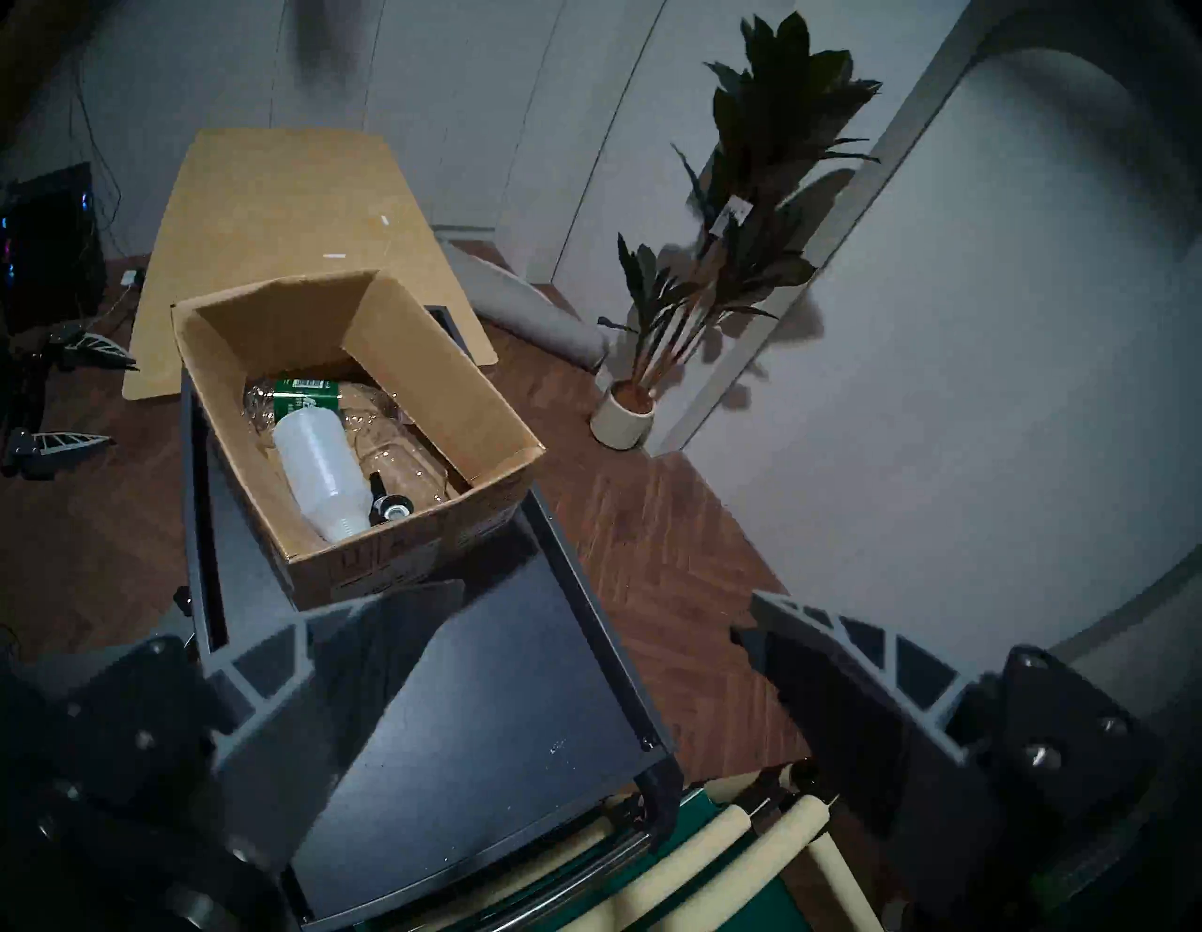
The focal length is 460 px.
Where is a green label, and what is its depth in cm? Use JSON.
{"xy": [294, 393], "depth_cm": 47.3}
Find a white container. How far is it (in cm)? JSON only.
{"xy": [327, 483], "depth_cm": 41.7}
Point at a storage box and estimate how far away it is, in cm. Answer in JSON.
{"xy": [306, 325], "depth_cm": 49.0}
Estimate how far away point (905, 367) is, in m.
1.372
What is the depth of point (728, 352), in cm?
165.3
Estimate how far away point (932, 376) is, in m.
1.315
